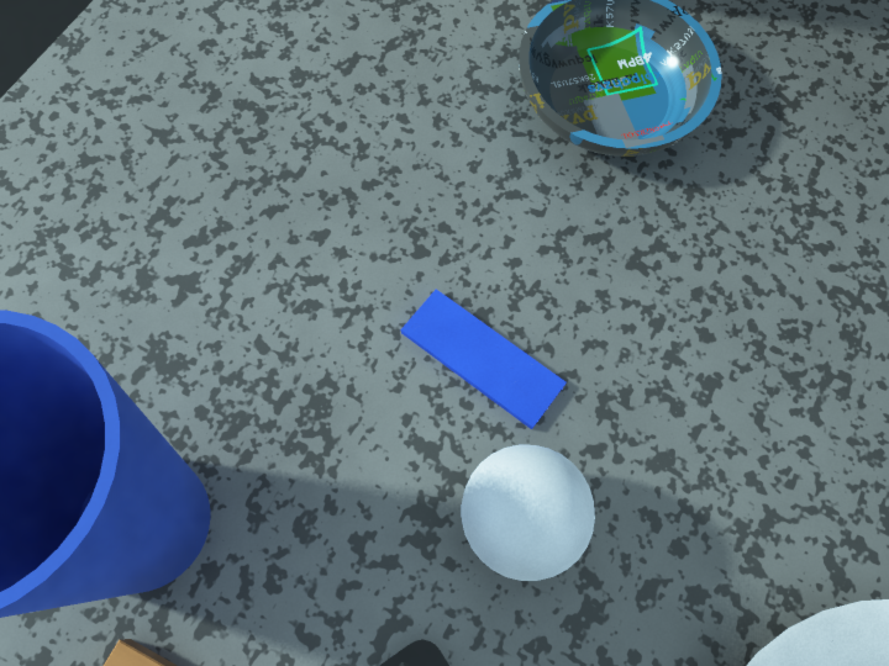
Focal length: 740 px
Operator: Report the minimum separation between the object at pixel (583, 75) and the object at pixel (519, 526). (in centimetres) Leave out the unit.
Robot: 12.5
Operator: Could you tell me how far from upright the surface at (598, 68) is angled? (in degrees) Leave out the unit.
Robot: 90
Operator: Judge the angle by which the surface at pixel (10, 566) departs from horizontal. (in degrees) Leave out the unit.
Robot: 85
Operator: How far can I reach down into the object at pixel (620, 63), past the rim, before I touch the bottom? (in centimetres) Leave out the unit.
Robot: 1.9
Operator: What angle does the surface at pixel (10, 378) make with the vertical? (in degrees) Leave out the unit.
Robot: 5
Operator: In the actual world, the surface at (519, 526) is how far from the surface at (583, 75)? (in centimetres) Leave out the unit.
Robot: 20.6
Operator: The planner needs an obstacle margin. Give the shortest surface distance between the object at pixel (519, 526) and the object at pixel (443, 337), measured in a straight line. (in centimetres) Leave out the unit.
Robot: 1.6
